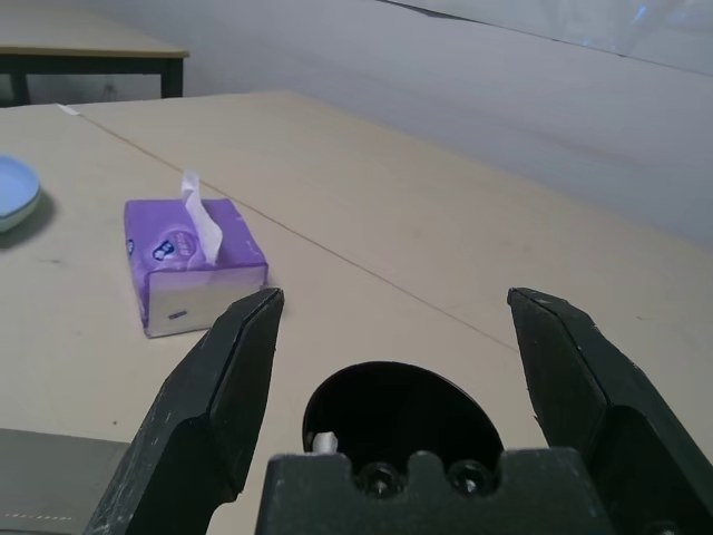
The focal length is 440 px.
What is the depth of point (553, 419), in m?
0.098
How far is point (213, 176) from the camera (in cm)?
63.3
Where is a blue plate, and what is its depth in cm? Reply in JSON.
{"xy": [18, 178], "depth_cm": 46.5}
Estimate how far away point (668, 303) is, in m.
0.617
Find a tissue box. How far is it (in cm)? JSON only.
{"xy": [184, 292], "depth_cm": 33.8}
